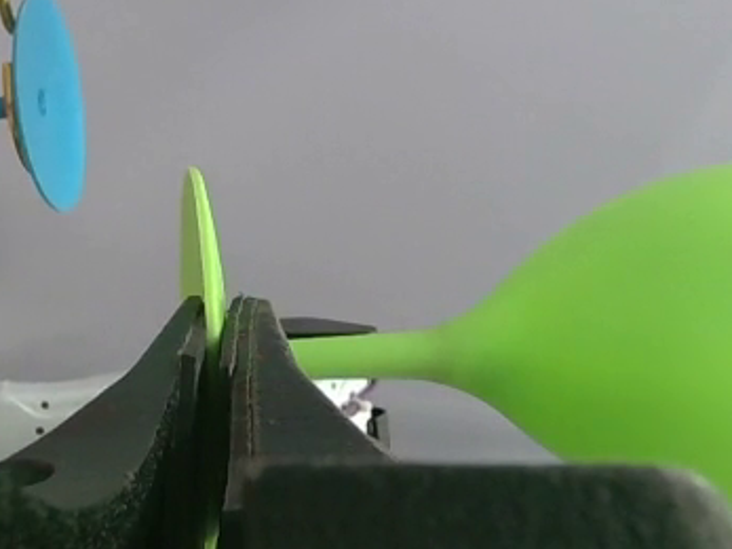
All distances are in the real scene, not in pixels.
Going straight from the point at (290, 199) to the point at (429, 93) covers 17.7 cm.
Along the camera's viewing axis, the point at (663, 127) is 85.0 cm out.
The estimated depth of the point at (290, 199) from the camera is 85.5 cm.
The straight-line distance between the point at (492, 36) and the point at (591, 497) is 83.1 cm.
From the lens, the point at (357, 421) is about 56.7 cm away.
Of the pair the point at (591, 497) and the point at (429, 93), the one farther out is the point at (429, 93).
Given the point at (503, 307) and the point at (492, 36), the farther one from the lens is the point at (492, 36).
